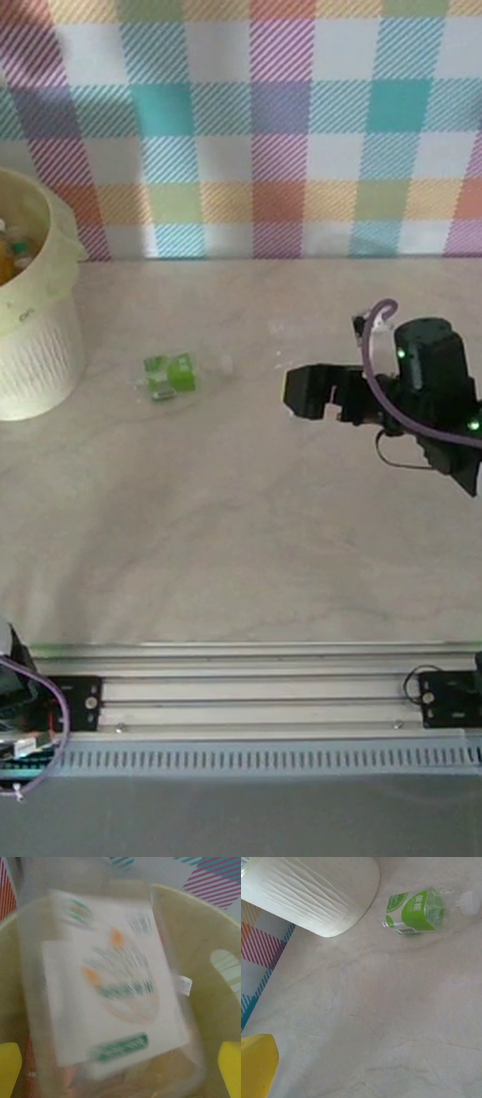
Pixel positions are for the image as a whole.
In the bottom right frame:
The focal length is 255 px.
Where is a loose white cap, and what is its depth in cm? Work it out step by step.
Pixel: (469, 903)
Edge pixels: (468, 891), (470, 914)
Apparent size = √((470 − 468)² + (914 − 891)²) = 23 px
True size ≈ 3.2 cm
Distance from the camera = focal length × true size / apparent size = 255 × 3.2 / 23 = 35.5 cm
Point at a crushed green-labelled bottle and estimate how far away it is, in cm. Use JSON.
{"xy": [415, 912], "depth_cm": 37.1}
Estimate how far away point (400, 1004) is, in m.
0.386
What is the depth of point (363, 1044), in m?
0.396
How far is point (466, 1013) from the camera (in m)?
0.322
